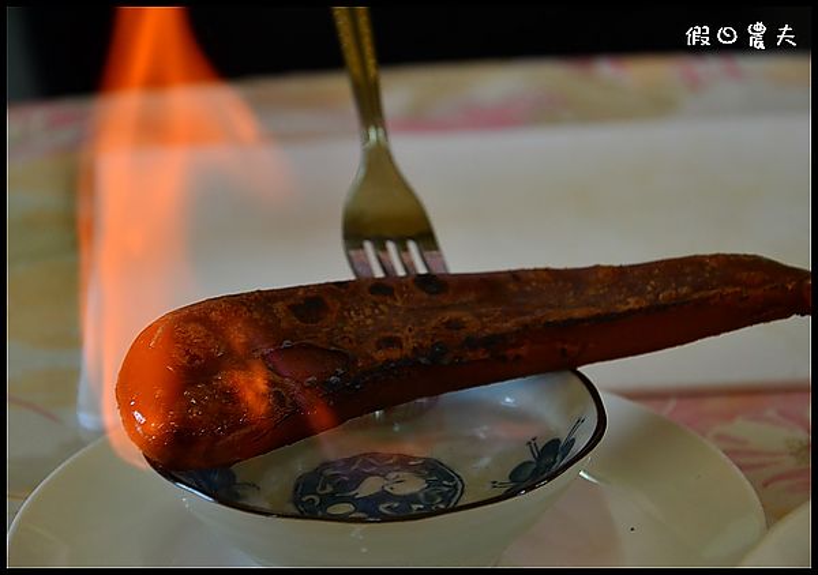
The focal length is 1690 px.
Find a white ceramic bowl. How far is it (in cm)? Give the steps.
Location: (411, 478)
Opposite edges: (206, 523), (603, 429)
Apparent span = √((603 - 206)² + (523 - 429)²) = 408 px
Physical span ≈ 8.4 cm
Distance = focal length × physical span / apparent span = 1690 × 8.4 / 408 = 34.8 cm
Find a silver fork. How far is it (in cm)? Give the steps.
Location: (379, 179)
Opposite edges: (349, 7), (398, 274)
Apparent span = √((398 - 349)² + (274 - 7)²) = 271 px
Physical span ≈ 6.9 cm
Distance = focal length × physical span / apparent span = 1690 × 6.9 / 271 = 43.0 cm
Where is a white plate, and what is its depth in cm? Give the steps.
Location: (586, 526)
Opposite edges: (14, 526), (755, 499)
Apparent span = √((755 - 14)² + (526 - 499)²) = 741 px
Physical span ≈ 15.3 cm
Distance = focal length × physical span / apparent span = 1690 × 15.3 / 741 = 34.9 cm
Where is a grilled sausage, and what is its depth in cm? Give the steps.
Location: (416, 342)
Opposite edges: (116, 391), (809, 271)
Apparent span = √((809 - 116)² + (391 - 271)²) = 703 px
Physical span ≈ 14.2 cm
Distance = focal length × physical span / apparent span = 1690 × 14.2 / 703 = 34.1 cm
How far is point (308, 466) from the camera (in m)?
0.359
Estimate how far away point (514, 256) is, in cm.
50.3
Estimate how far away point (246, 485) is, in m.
0.346
